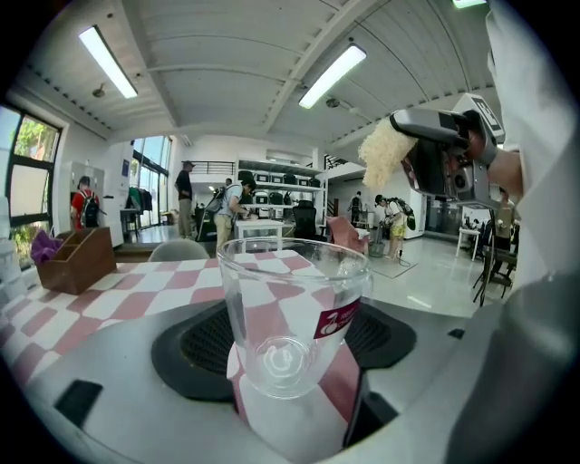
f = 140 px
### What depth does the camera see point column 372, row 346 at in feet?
0.3 feet

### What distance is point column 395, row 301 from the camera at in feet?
4.1 feet

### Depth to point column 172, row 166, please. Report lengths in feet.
16.7 feet

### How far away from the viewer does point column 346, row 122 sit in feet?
7.7 feet

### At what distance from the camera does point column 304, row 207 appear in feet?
8.8 feet

